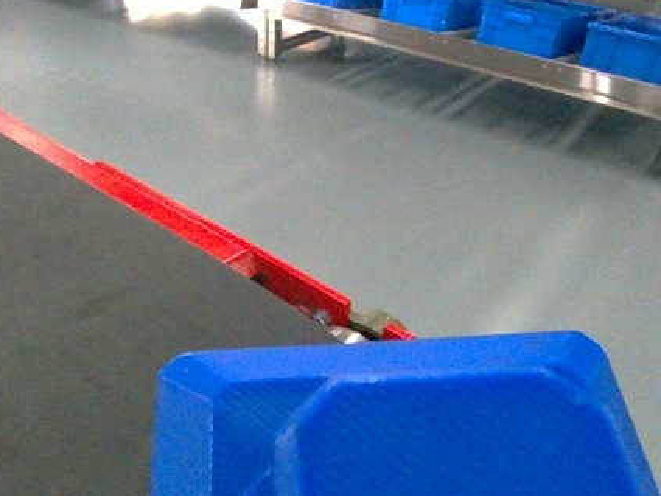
1. From this vantage point, how far off is point x=293, y=412? Tell me briefly.
Somewhere near 6.4 centimeters.
2. Checking: how far is point x=489, y=383 from my camera right now? Tell me briefly.
Point x=489, y=383 sits about 6.6 centimeters away.
3. What's the distance from my viewpoint to point x=202, y=325? Tell me briefly.
Roughly 47.3 centimeters from the viewpoint.
4. How far from the camera would you say point x=493, y=471 is? Tell me briefly.
It's roughly 6.3 centimeters from the lens.
